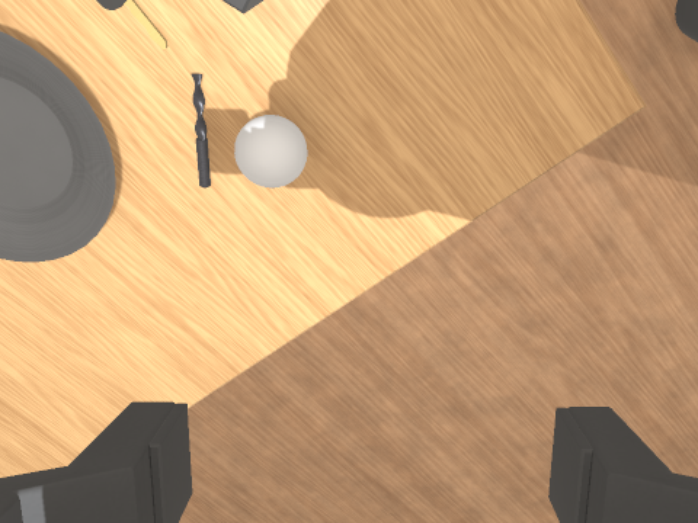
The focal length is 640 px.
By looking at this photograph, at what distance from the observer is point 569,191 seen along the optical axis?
41.04 inches

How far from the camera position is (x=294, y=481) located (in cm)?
148.0

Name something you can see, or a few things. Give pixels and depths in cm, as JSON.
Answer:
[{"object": "plate", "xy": [3, 146], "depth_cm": 42.0}, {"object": "ball", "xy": [271, 151], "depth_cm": 36.1}]

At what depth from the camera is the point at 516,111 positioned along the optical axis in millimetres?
373

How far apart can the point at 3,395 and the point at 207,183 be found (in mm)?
286

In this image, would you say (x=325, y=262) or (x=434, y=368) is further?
(x=434, y=368)

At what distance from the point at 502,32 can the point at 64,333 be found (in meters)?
0.385

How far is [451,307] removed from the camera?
3.890 feet

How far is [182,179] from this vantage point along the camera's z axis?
0.422m

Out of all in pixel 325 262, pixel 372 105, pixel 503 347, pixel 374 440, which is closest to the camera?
pixel 372 105

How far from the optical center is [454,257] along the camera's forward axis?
1132mm

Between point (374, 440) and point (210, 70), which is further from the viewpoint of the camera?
point (374, 440)

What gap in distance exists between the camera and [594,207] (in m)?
1.051

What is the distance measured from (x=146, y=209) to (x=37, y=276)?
109mm

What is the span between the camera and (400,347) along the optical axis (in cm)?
124.8

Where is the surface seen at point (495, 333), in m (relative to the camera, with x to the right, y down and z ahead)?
(0.279, 0.137, 1.205)

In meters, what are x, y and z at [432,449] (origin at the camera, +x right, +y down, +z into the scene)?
(0.182, 0.409, 1.379)

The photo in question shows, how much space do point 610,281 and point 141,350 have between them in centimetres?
88.0
